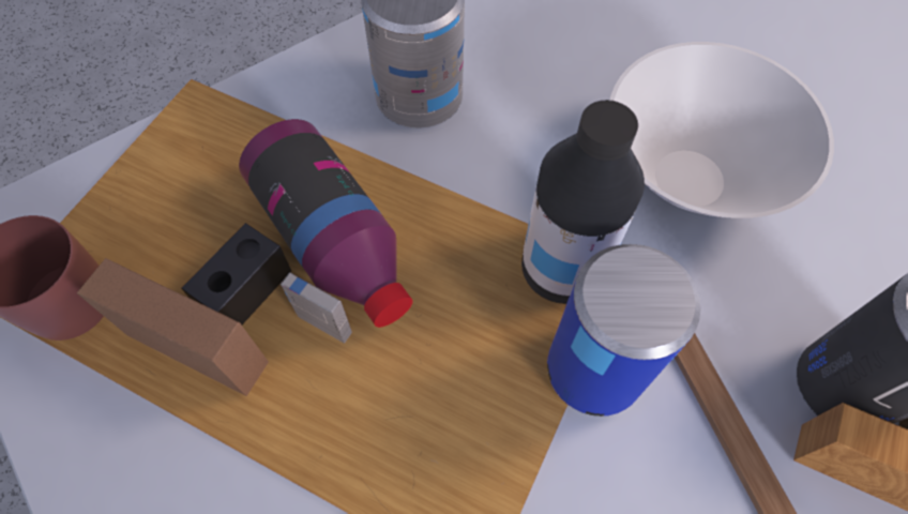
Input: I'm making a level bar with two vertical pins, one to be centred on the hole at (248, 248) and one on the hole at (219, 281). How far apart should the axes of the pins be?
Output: Approximately 29 millimeters.
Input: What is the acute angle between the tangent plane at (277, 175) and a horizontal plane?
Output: Approximately 27°.
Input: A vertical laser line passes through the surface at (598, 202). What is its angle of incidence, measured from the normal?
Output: Approximately 61°.
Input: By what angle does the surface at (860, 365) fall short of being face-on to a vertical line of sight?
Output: Approximately 90°.
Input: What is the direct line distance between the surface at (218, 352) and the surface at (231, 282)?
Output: Approximately 70 millimeters.
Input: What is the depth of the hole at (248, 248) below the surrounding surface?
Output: Approximately 5 millimeters.
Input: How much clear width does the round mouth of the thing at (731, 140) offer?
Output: Approximately 149 millimeters.
